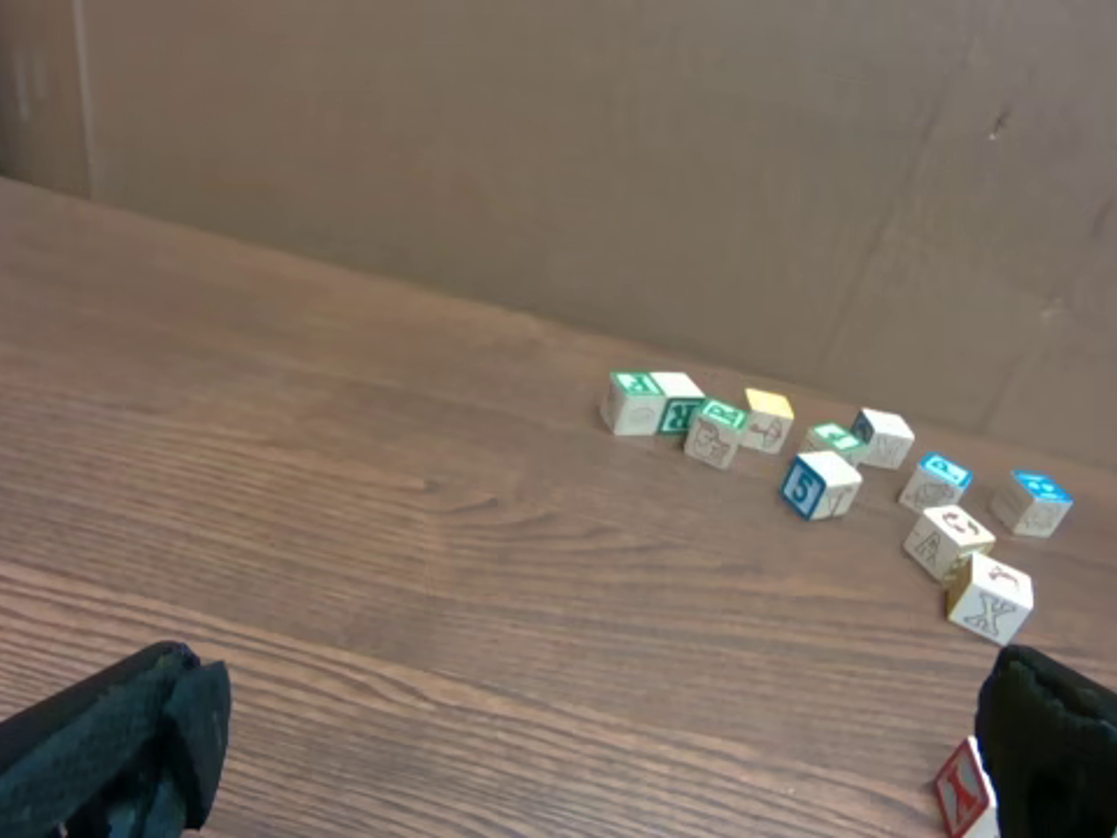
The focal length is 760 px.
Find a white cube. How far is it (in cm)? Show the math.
Pixel: (987, 601)
Opposite edges: (974, 632), (1006, 567)
Apparent size = √((1006 − 974)² + (632 − 567)²) = 72 px
Actual size ≈ 3.8 cm
Depth = focal length × actual size ÷ apparent size = 760 × 3.8 ÷ 72 = 40.1 cm
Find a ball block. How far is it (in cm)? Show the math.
Pixel: (1029, 503)
Opposite edges: (1013, 529), (1050, 478)
Apparent size = √((1050 − 1013)² + (529 − 478)²) = 63 px
Actual size ≈ 4.2 cm
Depth = focal length × actual size ÷ apparent size = 760 × 4.2 ÷ 63 = 50.7 cm
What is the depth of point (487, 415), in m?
0.475
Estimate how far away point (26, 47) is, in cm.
59.8
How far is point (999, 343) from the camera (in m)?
0.595
